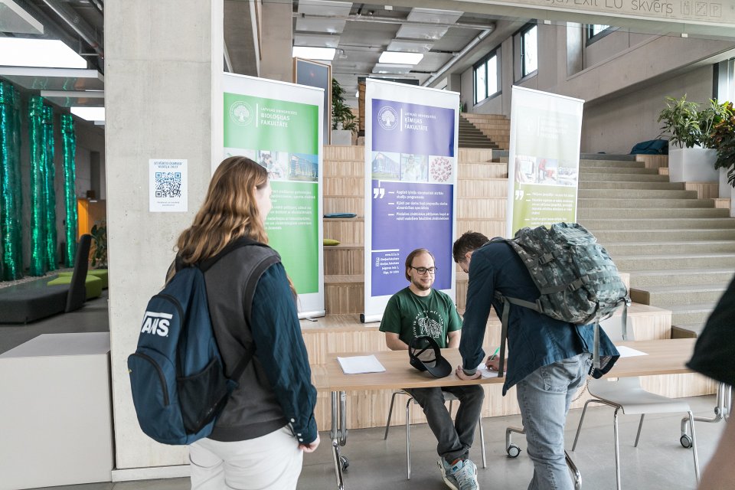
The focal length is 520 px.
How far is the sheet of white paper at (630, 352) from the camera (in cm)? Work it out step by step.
Edges: (619, 354), (646, 353)
Real size ≈ 15.5 cm
Size in the image = √((646 - 619)² + (354 - 353)²) = 27 px
Distance = focal length × real size / size in the image = 520 × 15.5 / 27 = 298.5 cm
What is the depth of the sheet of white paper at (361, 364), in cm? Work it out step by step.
Edges: (340, 367), (382, 364)
Real size ≈ 21.6 cm
Size in the image = √((382 - 340)² + (367 - 364)²) = 42 px
Distance = focal length × real size / size in the image = 520 × 21.6 / 42 = 267.4 cm
